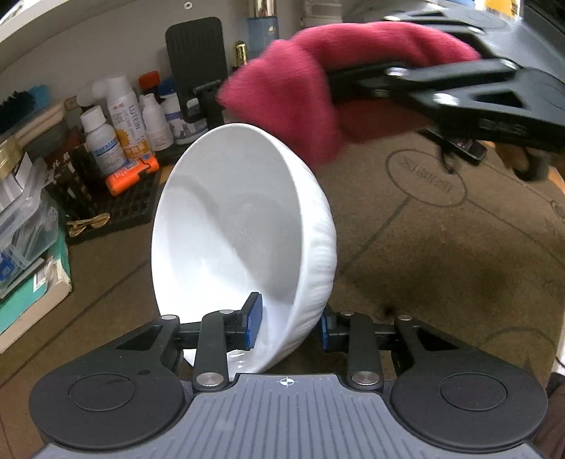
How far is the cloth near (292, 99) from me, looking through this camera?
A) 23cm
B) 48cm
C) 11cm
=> C
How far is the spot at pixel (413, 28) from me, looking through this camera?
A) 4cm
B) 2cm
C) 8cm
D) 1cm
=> C
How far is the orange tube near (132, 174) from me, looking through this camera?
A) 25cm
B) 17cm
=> A
